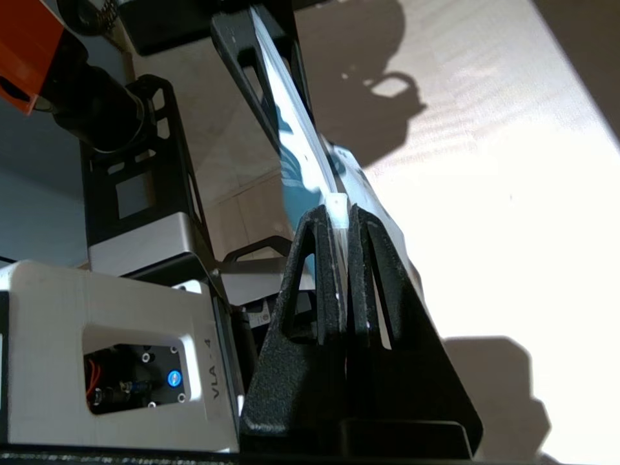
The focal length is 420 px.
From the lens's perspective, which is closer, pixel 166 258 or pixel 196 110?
pixel 166 258

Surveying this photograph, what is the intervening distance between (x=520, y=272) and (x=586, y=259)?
0.127 feet

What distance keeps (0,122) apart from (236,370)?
84.5cm

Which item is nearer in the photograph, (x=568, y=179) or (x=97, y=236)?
(x=568, y=179)

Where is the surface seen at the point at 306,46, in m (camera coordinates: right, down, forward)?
(-0.004, -0.172, 0.384)

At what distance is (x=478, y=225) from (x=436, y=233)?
28 millimetres

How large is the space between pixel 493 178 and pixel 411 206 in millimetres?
59

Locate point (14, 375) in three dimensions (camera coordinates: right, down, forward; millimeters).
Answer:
(-162, 79, 225)

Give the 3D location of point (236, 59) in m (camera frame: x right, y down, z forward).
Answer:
(-0.034, -0.081, 0.194)

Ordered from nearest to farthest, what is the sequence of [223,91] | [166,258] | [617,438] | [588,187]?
1. [617,438]
2. [588,187]
3. [166,258]
4. [223,91]

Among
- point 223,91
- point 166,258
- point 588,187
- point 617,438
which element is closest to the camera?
point 617,438

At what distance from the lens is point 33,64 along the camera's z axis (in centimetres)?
39.6

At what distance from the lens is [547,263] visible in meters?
0.268

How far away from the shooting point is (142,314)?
0.353 m

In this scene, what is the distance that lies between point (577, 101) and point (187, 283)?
15.86 inches

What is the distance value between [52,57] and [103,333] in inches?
11.55

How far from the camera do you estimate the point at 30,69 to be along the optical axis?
0.396m

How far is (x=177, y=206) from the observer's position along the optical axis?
1.667 ft

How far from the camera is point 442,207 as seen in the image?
0.303 meters

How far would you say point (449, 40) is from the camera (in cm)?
33.8

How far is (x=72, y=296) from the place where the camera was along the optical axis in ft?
0.933

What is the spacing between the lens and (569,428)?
239 mm
